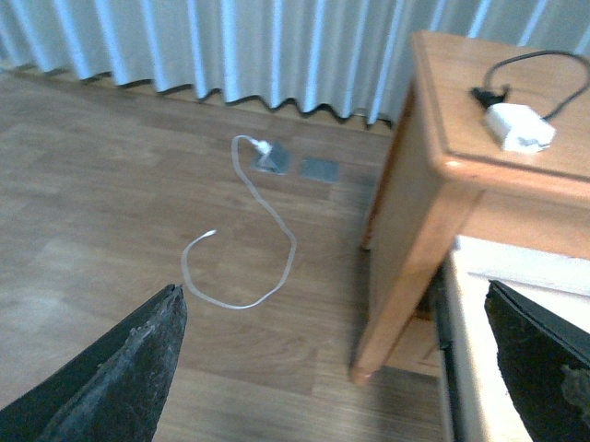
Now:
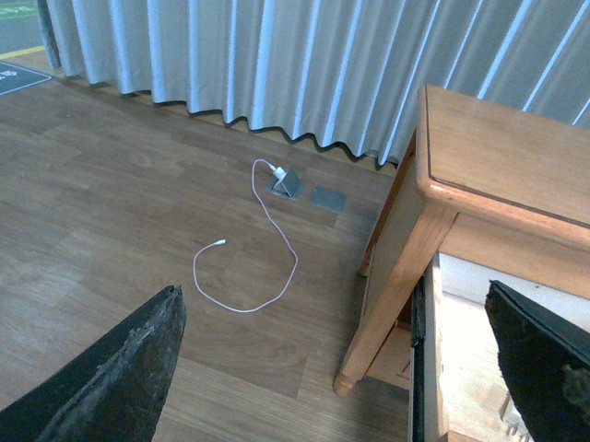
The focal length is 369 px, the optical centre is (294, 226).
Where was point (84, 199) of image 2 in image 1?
[54, 205]
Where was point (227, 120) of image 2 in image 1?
[199, 95]
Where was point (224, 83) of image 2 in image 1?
[190, 54]
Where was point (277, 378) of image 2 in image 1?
[288, 377]
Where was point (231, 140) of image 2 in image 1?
[207, 117]
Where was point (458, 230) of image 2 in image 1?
[483, 209]
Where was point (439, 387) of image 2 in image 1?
[484, 411]
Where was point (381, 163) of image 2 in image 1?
[370, 121]
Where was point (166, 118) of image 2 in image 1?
[133, 101]
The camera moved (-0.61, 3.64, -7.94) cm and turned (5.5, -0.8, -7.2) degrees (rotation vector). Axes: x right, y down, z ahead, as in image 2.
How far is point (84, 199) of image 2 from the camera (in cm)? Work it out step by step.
Match in image 1: (54, 205)
Lens distortion: small
With the camera's turn undone = (54, 205) rotated by (-5.5, 0.8, 7.2) degrees = (65, 211)
Parallax in x = 65 - 84 = -19 px
Pixels from centre = 65 - 294 = -229 px
Depth = (focal length · move right - pixels from centre · move ahead) / parallax = (369 · (-0.61) - (-229) · (-7.94)) / (-19) = (-225.09 - 1818.26) / (-19) = -2043.35 / (-19) = 107.5 cm
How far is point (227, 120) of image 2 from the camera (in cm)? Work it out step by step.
Match in image 1: (199, 95)
Lens distortion: small
With the camera's turn undone = (199, 95) rotated by (-5.5, 0.8, 7.2) degrees = (222, 124)
Parallax in x = 222 - 227 = -5 px, too small to triangulate
Estimated depth ≈ 157.3 cm
